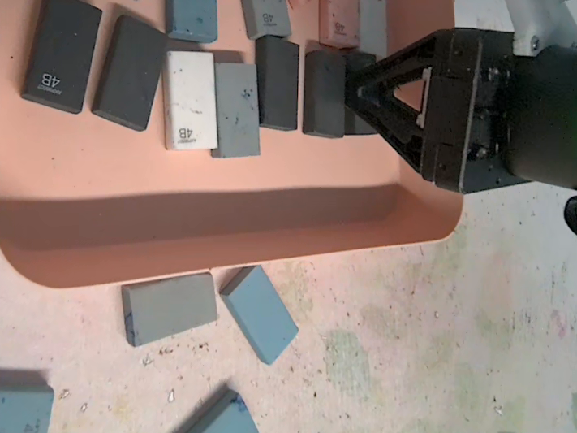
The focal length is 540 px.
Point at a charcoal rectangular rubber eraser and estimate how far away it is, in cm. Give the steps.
Pixel: (69, 19)
Edge pixels: (31, 44), (92, 57)
Size in the image = √((92 − 31)² + (57 − 44)²) = 62 px
Physical size ≈ 2.6 cm
Depth = focal length × physical size ÷ size in the image = 540 × 2.6 ÷ 62 = 22.6 cm
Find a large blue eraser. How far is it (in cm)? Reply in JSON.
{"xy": [259, 310], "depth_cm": 28.3}
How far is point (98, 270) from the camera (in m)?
0.231
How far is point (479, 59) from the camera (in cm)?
21.8
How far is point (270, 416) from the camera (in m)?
0.293
